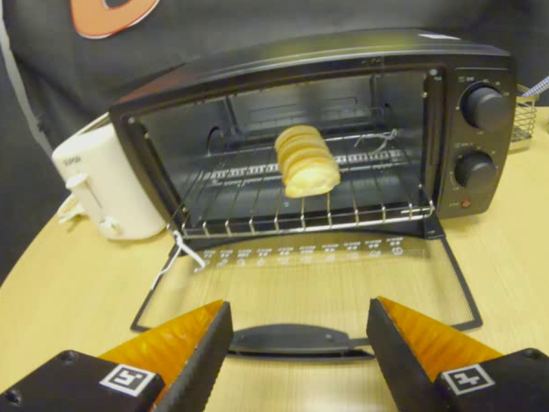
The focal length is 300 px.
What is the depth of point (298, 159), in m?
0.244
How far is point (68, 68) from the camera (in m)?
0.512
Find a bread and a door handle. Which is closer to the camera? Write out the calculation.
Bread: pixel (306, 161), depth ≈ 23.9 cm
Door handle: pixel (296, 339), depth ≈ 16.1 cm
Depths: 16.1 < 23.9
Closer to the camera: door handle
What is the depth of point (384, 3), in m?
0.451
